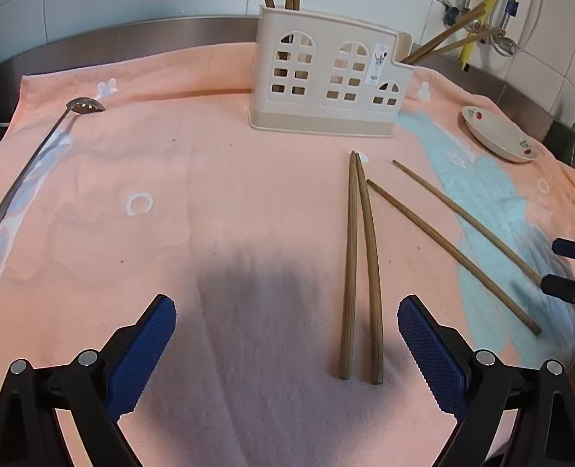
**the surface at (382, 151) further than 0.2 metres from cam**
Yes.

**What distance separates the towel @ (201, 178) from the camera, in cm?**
About 24 centimetres.

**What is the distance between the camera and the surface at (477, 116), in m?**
About 0.47 metres.

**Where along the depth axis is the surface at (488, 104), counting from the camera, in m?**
About 0.47 metres.

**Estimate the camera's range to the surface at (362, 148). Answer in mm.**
About 320 millimetres.

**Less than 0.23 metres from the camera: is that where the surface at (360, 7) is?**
No.

